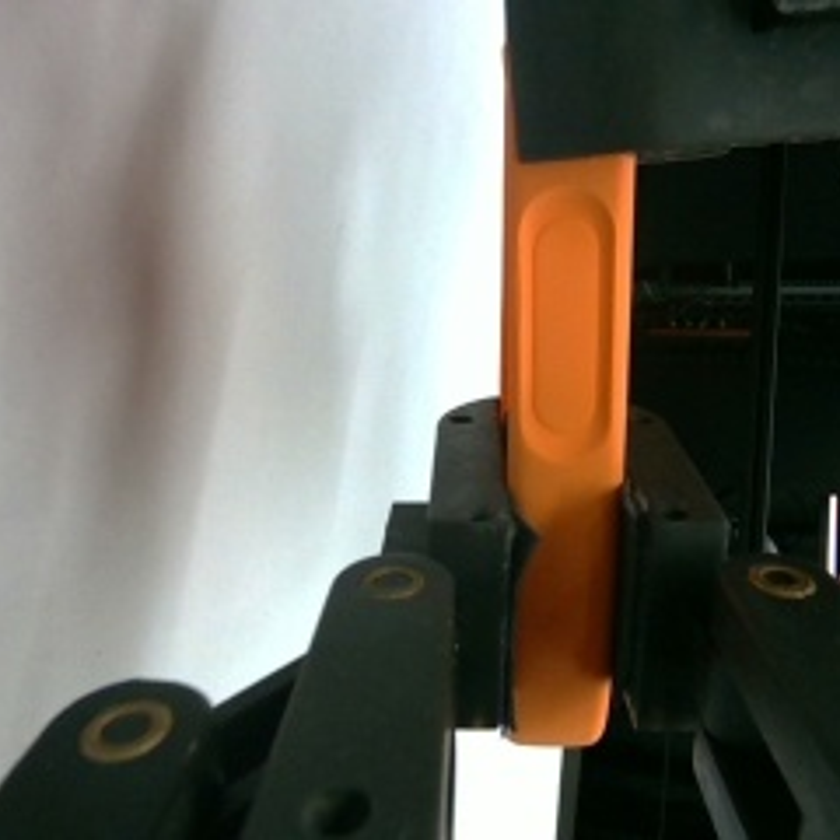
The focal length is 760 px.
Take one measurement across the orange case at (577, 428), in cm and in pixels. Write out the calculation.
Physical span ≈ 1.3 cm
Endpoints: (506, 426), (625, 430)
Span in the image = √((625 − 506)² + (430 − 426)²) = 119 px
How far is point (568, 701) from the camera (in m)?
0.088
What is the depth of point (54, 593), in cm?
11.9
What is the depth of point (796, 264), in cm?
170.4
